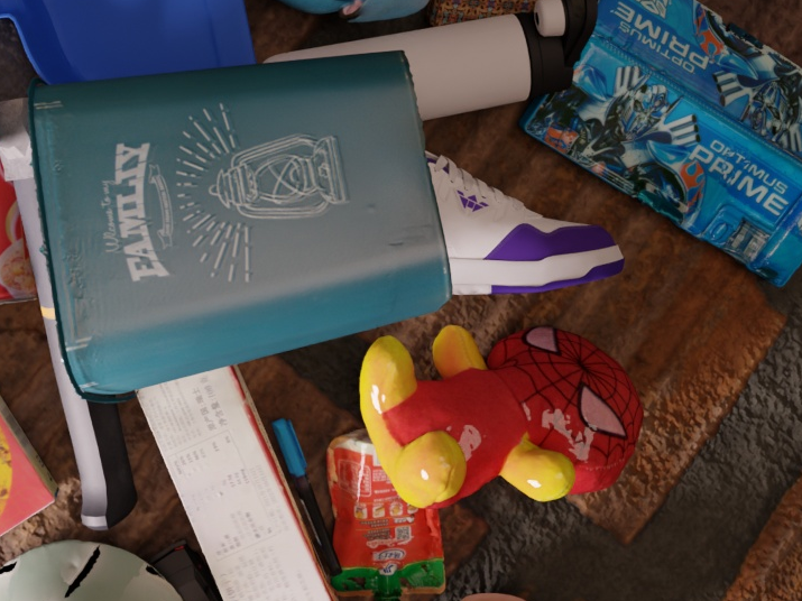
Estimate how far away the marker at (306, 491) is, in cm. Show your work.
Opposite edges: (280, 418), (332, 578)
Real span across the line of sight ≈ 12.6 cm
Span in pixels = √((332 - 280)² + (578 - 418)²) = 168 px
Focal length ≈ 1030 px
Depth = focal length · real span / span in pixels = 1030 · 12.6 / 168 = 77.2 cm
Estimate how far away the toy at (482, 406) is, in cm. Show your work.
Opposite edges: (363, 422), (641, 404)
Real span across the line of sight ≈ 20.0 cm
Span in pixels = √((641 - 363)² + (422 - 404)²) = 279 px
Depth = focal length · real span / span in pixels = 1030 · 20.0 / 279 = 73.8 cm
